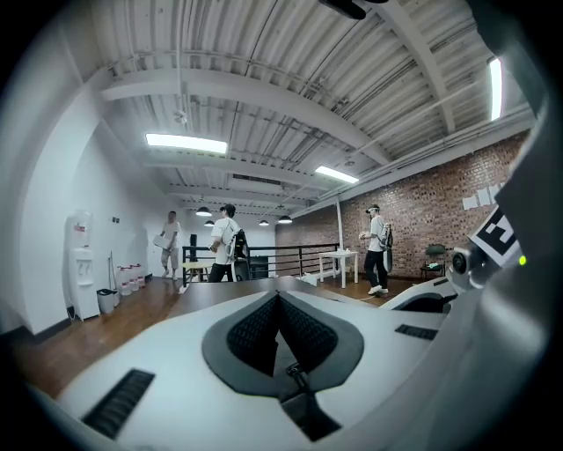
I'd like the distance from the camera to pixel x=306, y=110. 142 cm.
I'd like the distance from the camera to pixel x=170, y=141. 138 cm.
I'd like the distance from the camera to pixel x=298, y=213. 597 cm.
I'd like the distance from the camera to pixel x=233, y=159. 296 cm.
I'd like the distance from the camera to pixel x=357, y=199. 375 cm.
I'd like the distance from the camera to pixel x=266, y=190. 413 cm.
